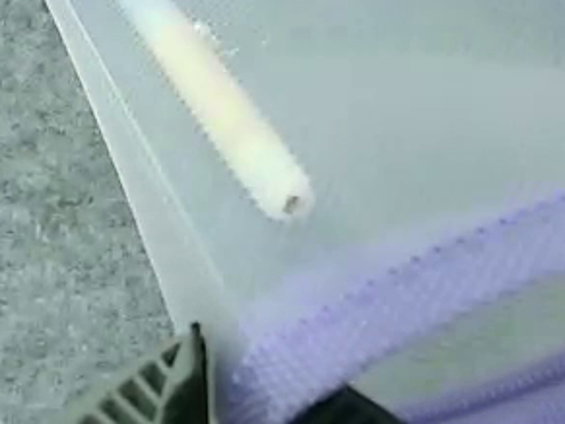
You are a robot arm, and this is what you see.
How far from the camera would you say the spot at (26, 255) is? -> Maybe 26.4 cm.
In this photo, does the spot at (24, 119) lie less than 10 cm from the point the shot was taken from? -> No.
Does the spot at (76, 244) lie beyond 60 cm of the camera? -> No.
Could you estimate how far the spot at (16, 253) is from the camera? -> Somewhere near 26.4 cm.
